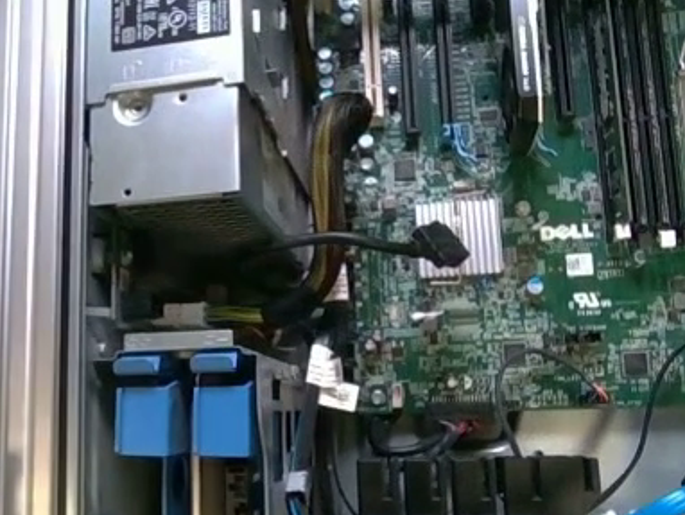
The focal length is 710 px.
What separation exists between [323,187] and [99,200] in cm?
10.6

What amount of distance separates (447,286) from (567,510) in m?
0.138

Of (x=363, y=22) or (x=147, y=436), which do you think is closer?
(x=147, y=436)

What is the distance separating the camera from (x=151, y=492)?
319 millimetres

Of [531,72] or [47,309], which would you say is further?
[47,309]

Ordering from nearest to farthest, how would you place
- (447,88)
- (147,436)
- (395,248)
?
(147,436), (395,248), (447,88)

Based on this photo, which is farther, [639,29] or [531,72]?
[639,29]

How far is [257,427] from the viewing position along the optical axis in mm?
265

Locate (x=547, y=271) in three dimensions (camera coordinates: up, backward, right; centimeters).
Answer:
(-0.8, -39.6, 10.9)

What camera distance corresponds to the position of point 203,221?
302 millimetres

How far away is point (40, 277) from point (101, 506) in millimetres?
227

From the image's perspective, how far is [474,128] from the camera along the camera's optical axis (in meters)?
0.417

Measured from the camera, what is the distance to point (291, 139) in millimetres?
378

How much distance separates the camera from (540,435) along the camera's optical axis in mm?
393

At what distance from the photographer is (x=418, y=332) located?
15.59 inches

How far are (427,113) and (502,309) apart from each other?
12.0 cm

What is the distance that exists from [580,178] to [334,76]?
15.0 cm

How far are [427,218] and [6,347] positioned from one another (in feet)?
0.943

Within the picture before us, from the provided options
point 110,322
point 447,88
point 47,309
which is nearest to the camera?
point 110,322

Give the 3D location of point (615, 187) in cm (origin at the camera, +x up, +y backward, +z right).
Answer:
(3.5, -38.8, 14.0)

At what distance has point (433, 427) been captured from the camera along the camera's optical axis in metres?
0.390

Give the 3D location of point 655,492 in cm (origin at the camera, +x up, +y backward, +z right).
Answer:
(-12.2, -37.9, 16.1)

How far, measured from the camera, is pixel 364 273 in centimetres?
40.6
